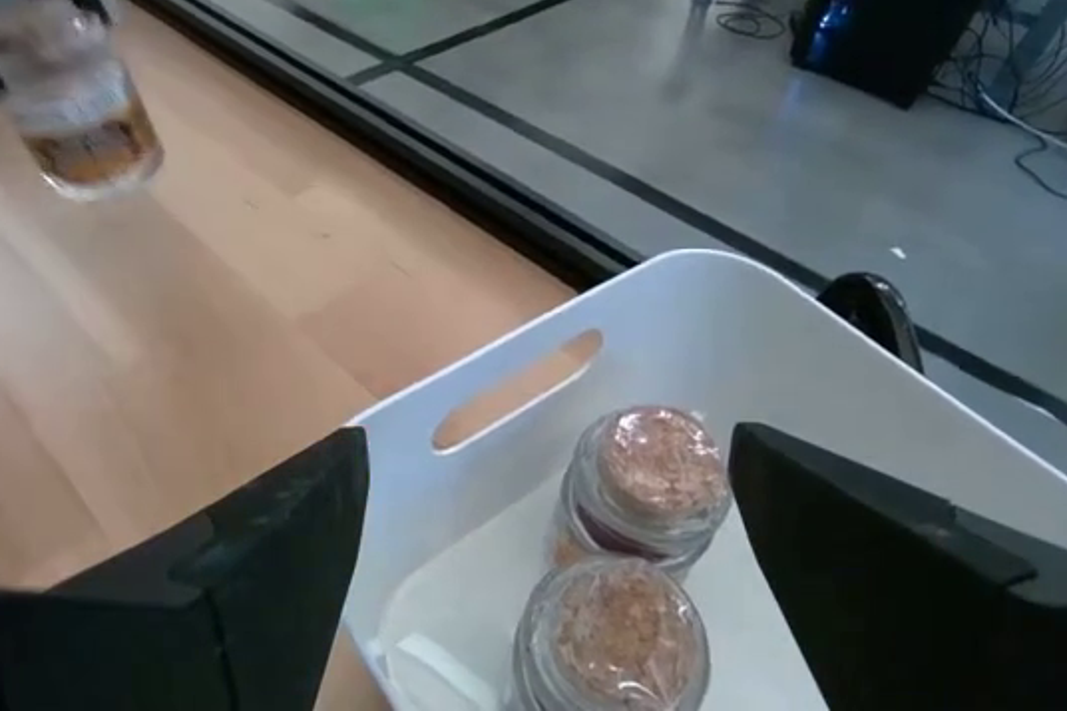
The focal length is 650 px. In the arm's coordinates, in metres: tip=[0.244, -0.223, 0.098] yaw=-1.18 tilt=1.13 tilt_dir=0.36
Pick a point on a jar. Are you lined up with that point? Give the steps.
Jar: at (612, 654)
Going straight down, the gripper lands at: (494, 670)
Gap right in the image ≈ 0.018 m
Gap up in the image ≈ -0.016 m (as if seen from straight overhead; perspective puts the point's pixel above the landing spot)
Image right, in the arm's axes = (cos(yaw), sin(yaw)) = (cos(-1.18), sin(-1.18)) = (0.381, -0.925)
Image up, in the arm's axes = (-sin(yaw), cos(yaw)) = (0.925, 0.381)
Move = gap right * image right + gap up * image up = 0.018 * (0.381, -0.925) + (-0.016) * (0.925, 0.381) = (-0.008, -0.023) m
Goal = tip + move = (0.244, -0.223) + (-0.008, -0.023) = (0.236, -0.246) m
Length of the move = sqrt((-0.008)^2 + (-0.023)^2) = 0.024 m
Lined up (within 0.02 m)? 0.024 >= 0.02, so no
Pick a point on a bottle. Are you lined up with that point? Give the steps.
Bottle: at (72, 100)
Going straight down, the gripper lands at: (494, 670)
Gap right in the image ≈ -0.145 m
Gap up in the image ≈ 0.144 m
Image right, in the arm's axes = (cos(yaw), sin(yaw)) = (cos(-1.18), sin(-1.18)) = (0.381, -0.925)
Image up, in the arm's axes = (-sin(yaw), cos(yaw)) = (0.925, 0.381)
Move = gap right * image right + gap up * image up = -0.145 * (0.381, -0.925) + 0.144 * (0.925, 0.381) = (0.078, 0.189) m
Goal = tip + move = (0.244, -0.223) + (0.078, 0.189) = (0.322, -0.034) m
Length of the move = sqrt(0.078^2 + 0.189^2) = 0.204 m
Lined up (within 0.02 m)? 0.204 >= 0.02, so no
